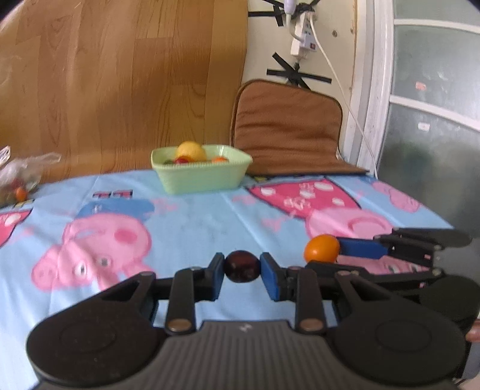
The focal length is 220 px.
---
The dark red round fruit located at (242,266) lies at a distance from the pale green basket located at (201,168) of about 22.8 centimetres.
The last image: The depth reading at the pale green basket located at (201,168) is 33.6 centimetres.
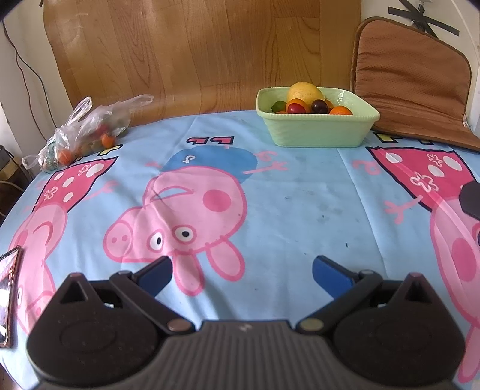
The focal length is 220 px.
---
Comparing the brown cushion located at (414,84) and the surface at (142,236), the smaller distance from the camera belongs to the surface at (142,236).
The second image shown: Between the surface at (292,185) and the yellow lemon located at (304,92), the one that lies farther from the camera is the yellow lemon located at (304,92).
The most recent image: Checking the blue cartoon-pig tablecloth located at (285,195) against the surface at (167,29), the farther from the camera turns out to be the surface at (167,29).
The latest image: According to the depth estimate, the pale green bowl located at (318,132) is 26.6 centimetres from the camera.
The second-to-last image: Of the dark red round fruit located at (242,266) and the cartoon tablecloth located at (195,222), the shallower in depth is the dark red round fruit.
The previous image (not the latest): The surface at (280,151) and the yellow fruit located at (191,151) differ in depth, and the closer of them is the yellow fruit located at (191,151).
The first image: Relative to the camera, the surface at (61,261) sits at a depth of 18.1 centimetres.
